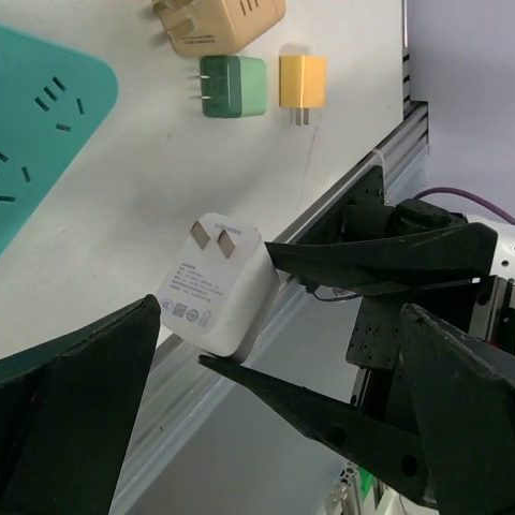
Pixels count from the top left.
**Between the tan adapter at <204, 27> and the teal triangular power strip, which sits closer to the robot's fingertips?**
the teal triangular power strip

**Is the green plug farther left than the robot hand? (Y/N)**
Y

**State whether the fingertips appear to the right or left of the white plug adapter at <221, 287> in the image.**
right

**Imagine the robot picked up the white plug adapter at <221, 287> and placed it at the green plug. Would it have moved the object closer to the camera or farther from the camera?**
farther

